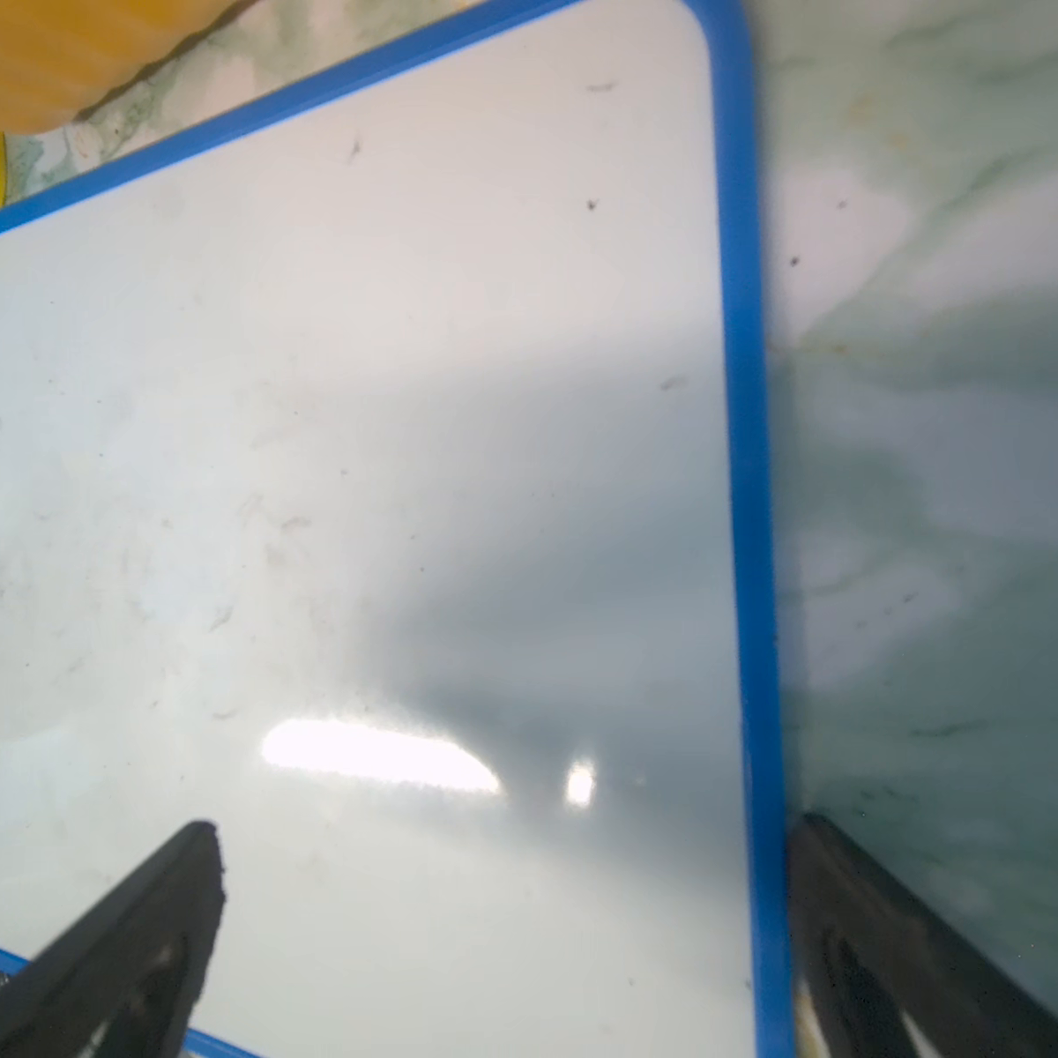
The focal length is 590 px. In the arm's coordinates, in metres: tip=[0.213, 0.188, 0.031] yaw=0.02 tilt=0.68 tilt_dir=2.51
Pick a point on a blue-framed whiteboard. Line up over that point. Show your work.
Blue-framed whiteboard: at (306, 420)
Going straight down, the gripper lands at: (560, 781)
Error right in the picture: about -0.067 m
Error up in the picture: about 0.069 m
Picture right, in the arm's axes = (cos(yaw), sin(yaw)) = (cos(0.02), sin(0.02)) = (1.000, 0.020)
Picture up, in the arm's axes = (-sin(yaw), cos(yaw)) = (-0.020, 1.000)
Move = error right * picture right + error up * picture up = -0.067 * (1.000, 0.020) + 0.069 * (-0.020, 1.000) = (-0.068, 0.068) m
New position = tip + move = (0.213, 0.188) + (-0.068, 0.068) = (0.145, 0.256) m
Length of the move = sqrt((-0.068)^2 + 0.068^2) = 0.096 m
Lined up already (within 0.02 m)? 0.096 >= 0.02, so no
